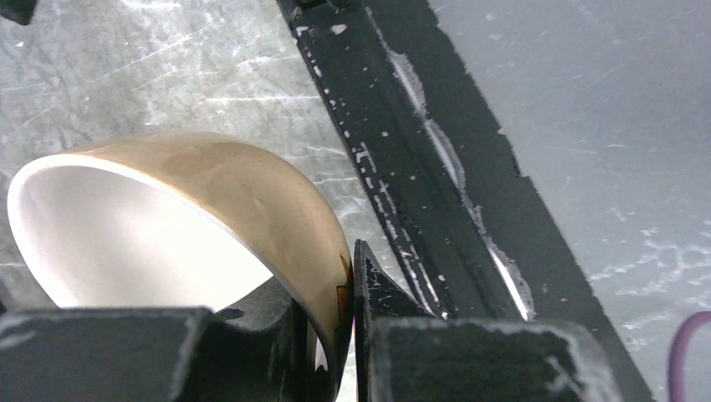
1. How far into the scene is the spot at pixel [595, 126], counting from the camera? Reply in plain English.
Seen from the camera, the spot at pixel [595, 126] lies at a depth of 28.7 cm.
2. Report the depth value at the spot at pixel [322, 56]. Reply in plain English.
The scene depth at the spot at pixel [322, 56] is 29.9 cm.
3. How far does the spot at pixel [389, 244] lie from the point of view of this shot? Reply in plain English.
Relative to the camera, the spot at pixel [389, 244] sits at a depth of 27.2 cm.
